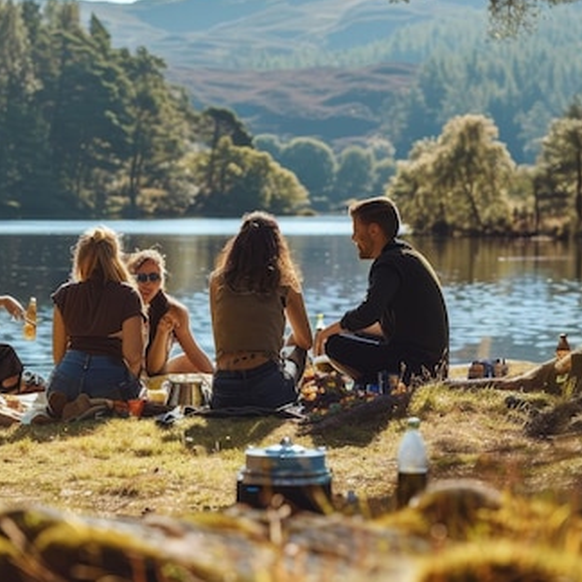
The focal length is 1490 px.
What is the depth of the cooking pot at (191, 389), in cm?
840.6
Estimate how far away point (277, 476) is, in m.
4.258
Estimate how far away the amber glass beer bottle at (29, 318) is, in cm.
1012.1
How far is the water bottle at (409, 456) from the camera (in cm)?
395.1
